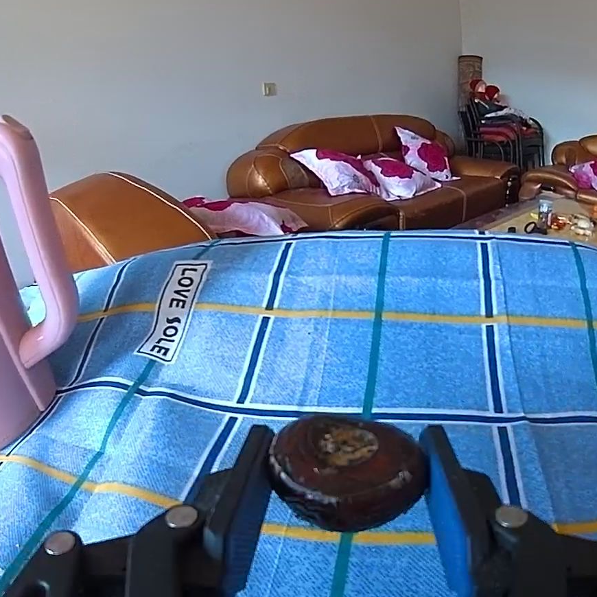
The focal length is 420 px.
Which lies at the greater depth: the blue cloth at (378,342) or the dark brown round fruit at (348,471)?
the blue cloth

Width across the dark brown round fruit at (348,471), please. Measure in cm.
4.0 centimeters

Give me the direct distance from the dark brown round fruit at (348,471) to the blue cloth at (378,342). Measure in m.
0.186 meters

